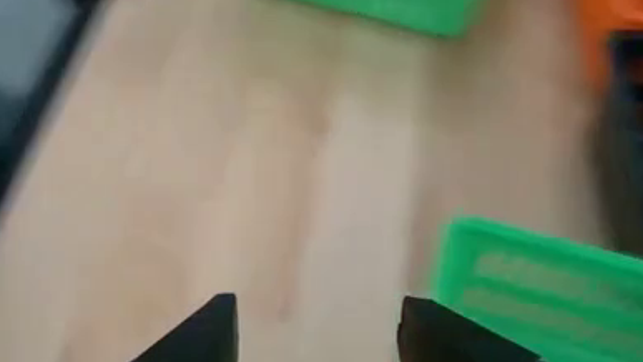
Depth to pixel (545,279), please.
192mm
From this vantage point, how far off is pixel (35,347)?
206mm
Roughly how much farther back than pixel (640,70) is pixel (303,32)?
65mm
